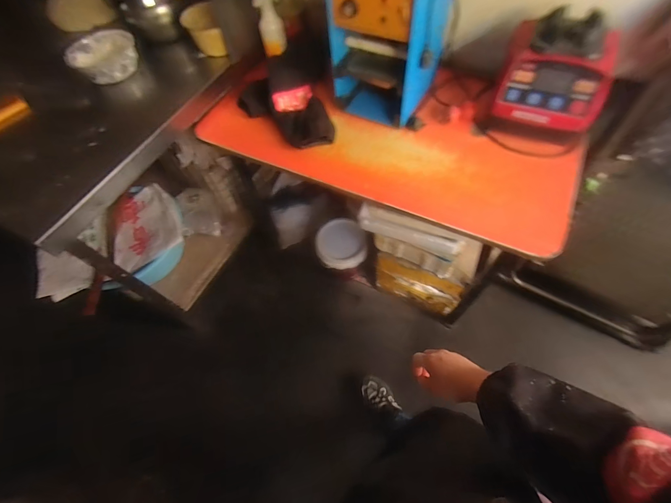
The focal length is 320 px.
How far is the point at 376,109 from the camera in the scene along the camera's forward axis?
916 mm

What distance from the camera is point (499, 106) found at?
0.770 m

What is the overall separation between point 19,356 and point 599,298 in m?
1.989

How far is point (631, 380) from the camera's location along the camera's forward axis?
121.2cm

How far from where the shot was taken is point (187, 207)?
135.9cm

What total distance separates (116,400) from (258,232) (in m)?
0.934

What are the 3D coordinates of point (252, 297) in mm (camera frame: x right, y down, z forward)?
(-358, 198, 1402)

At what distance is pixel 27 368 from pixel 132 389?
18.19 inches

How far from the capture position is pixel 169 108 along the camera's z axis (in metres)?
1.176

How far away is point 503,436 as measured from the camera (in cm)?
37.1

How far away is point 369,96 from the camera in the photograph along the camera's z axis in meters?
0.930

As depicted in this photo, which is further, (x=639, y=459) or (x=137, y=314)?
(x=137, y=314)

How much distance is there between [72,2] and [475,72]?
160.6 centimetres

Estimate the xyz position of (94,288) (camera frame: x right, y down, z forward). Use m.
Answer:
(-0.864, 0.132, 1.157)

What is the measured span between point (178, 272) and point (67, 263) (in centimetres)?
35.8

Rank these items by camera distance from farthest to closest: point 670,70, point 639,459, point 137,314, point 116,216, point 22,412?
point 137,314 → point 116,216 → point 22,412 → point 670,70 → point 639,459

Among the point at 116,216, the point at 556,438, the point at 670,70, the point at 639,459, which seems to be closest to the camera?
the point at 639,459

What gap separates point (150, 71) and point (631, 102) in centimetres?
146.6

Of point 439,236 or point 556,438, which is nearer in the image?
point 556,438

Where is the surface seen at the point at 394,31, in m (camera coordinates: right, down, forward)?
(0.131, -0.490, 0.720)

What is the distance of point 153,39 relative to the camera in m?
1.120

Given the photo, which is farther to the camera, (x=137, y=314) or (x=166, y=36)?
(x=137, y=314)

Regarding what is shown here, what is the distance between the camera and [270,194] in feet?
4.864
